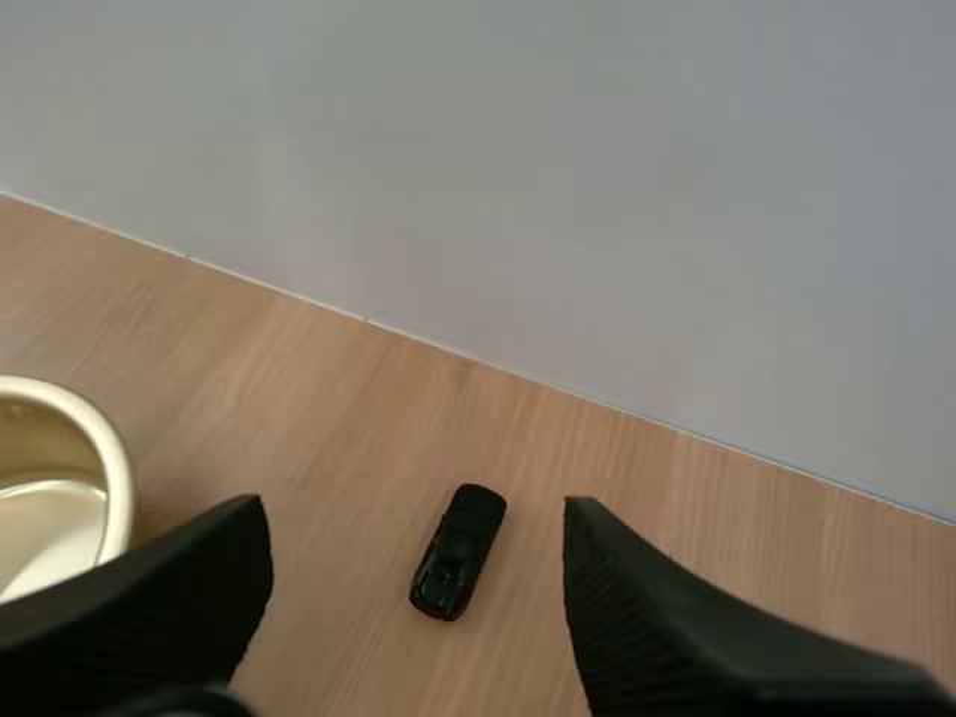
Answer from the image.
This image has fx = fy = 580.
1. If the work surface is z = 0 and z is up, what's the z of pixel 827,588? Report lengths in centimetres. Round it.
0 cm
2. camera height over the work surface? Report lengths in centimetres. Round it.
29 cm
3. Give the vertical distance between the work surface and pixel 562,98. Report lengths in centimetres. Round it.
18 cm
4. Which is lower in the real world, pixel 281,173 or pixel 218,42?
Pixel 281,173
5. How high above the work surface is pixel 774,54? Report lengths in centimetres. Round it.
21 cm
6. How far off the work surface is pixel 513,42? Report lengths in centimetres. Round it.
19 cm
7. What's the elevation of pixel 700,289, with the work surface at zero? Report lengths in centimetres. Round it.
11 cm
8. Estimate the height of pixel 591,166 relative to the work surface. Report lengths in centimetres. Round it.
15 cm
